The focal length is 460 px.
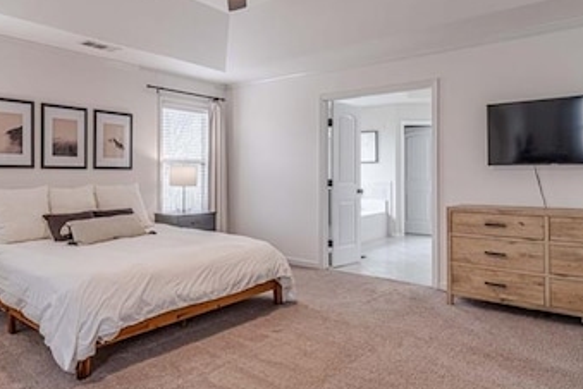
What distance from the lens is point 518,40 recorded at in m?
4.60

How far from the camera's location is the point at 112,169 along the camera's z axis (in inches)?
198

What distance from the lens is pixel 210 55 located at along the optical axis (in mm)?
5134

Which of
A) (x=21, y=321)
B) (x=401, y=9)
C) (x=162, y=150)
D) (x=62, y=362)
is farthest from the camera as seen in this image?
(x=162, y=150)

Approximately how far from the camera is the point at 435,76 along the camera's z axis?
5034 millimetres

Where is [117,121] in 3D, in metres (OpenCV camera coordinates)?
(-2.04, -0.85, 5.05)

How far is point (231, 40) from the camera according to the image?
5.06m

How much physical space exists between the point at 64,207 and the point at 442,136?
3.87 meters

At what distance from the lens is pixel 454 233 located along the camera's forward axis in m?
4.37

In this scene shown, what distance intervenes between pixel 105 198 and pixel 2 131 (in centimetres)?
117

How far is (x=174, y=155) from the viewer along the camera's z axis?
19.1 feet

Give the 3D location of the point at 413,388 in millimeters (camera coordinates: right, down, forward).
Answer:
(648, 1076, 2693)

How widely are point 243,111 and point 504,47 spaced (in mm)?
3243

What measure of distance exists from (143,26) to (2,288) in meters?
2.67

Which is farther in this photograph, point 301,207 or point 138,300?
point 301,207

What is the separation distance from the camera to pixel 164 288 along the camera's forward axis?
2.95m

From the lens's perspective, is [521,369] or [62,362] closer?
[62,362]

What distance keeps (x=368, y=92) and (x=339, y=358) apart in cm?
338

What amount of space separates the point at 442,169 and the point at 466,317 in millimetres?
1598

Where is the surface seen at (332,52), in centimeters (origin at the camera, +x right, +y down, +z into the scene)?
(39, -152, 499)

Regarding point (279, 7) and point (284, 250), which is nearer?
point (279, 7)

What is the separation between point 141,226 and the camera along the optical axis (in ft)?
13.7

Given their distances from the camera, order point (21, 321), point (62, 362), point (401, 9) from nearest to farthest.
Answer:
point (62, 362) → point (21, 321) → point (401, 9)
